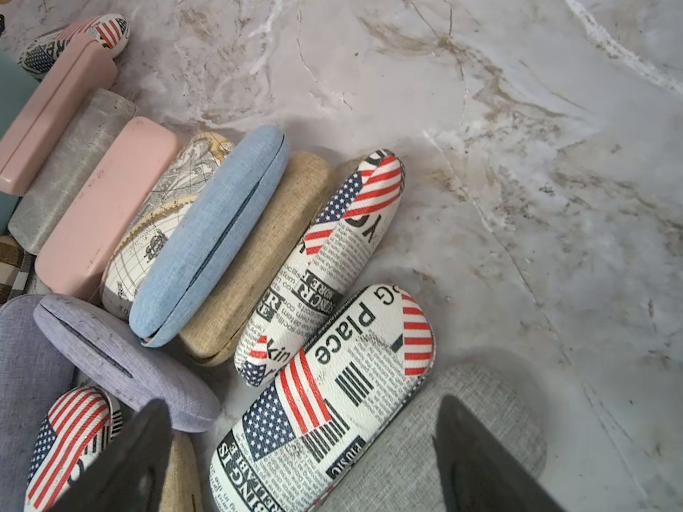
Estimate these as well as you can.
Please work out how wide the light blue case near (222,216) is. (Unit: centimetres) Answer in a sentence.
My estimate is 4.0 centimetres.

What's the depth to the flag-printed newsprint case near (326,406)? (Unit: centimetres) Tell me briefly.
About 20.3 centimetres from the camera.

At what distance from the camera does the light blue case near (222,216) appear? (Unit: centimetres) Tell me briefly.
23.0 centimetres.

